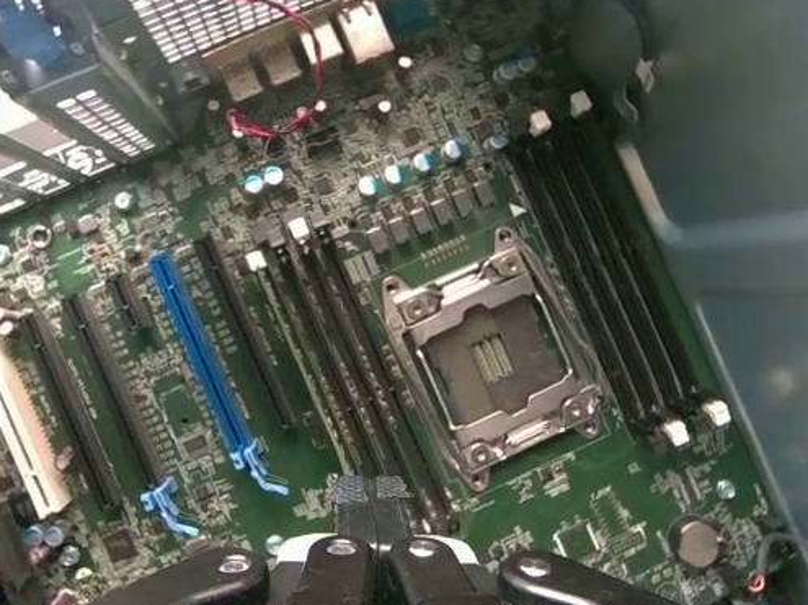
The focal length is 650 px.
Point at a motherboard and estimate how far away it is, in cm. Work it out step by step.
Location: (415, 287)
Opposite edges: (17, 522), (658, 257)
Apparent size = sqrt((658 - 17)^2 + (522 - 257)^2) = 694 px
Actual size: about 30.8 cm
Distance from the camera = focal length * actual size / apparent size = 650 * 30.8 / 694 = 28.8 cm
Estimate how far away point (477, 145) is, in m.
0.29
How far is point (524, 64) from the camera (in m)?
0.29
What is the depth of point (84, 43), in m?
0.18
